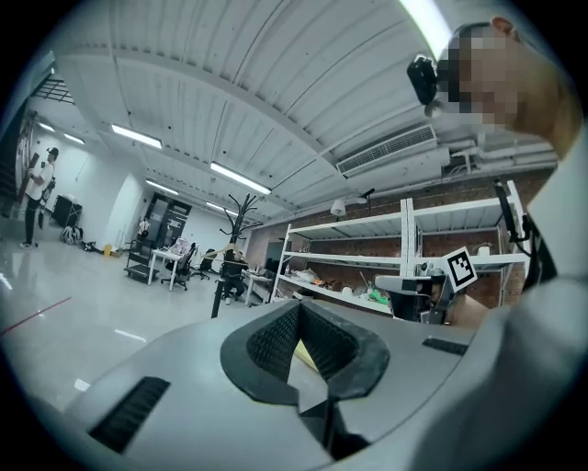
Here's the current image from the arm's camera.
[request] I want the one farther from the camera, the rack @ (237, 225) or the spot at pixel (233, 147).
[reply] the spot at pixel (233, 147)
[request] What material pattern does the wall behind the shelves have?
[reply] Brick
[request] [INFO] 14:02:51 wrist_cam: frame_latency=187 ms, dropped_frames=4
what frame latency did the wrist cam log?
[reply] 187 ms
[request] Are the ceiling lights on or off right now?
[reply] The ceiling lights are on.
[request] which is nearer, the spot at pixel (339, 270) or the spot at pixel (276, 259)
[reply] the spot at pixel (339, 270)
[request] Is the distance from the camera to the spot at pixel (308, 196) greater than the distance to the spot at pixel (281, 223)? Reply YES or NO.
[reply] NO
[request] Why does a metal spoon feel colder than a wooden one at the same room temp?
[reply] Metal conducts heat away from your hand faster than wood does.
[request] camera to the spot at pixel (331, 246) distance pls
[reply] around 2.54 m
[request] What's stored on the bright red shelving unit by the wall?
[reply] The shelving is white, not red; it holds assorted clutter.
